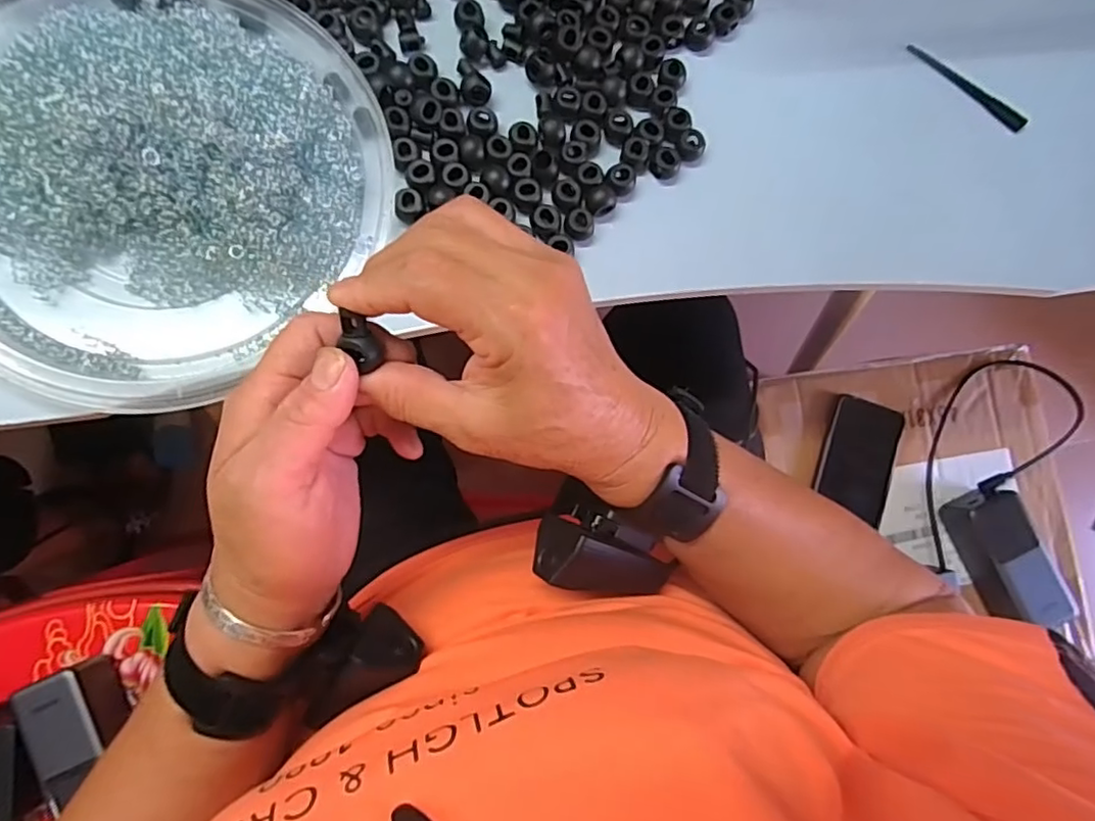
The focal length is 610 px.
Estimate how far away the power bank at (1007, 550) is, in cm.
58.5
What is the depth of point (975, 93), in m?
0.388
